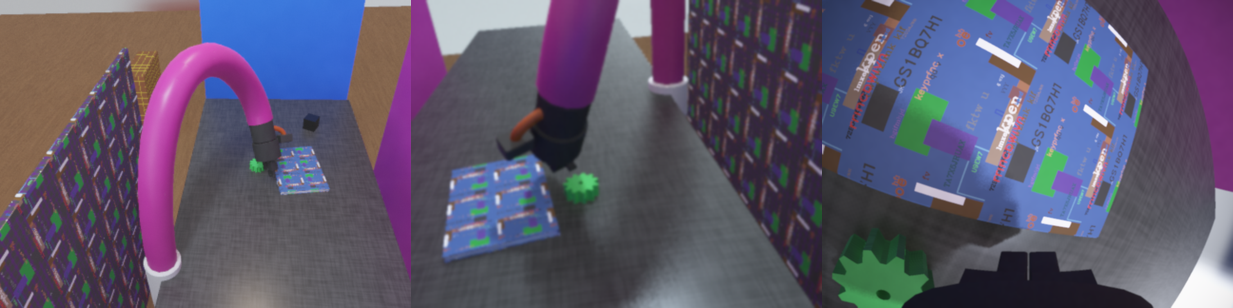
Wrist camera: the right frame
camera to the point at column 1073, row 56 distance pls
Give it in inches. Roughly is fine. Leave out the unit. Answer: 4
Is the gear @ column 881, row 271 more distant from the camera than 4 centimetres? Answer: yes
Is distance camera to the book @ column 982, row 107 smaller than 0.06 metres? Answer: no
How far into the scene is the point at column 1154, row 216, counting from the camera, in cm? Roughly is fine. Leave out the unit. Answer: 20
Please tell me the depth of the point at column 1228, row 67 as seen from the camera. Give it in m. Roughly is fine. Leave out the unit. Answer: 0.27
